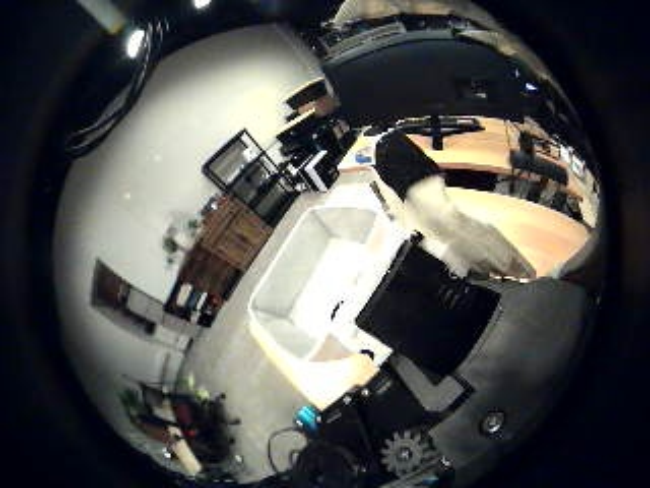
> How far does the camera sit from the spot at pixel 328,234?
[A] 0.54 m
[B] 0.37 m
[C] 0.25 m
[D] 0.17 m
A
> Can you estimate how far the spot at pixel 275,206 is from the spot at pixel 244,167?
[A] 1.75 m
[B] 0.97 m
B
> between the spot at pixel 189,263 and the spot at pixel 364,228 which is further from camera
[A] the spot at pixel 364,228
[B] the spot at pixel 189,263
B
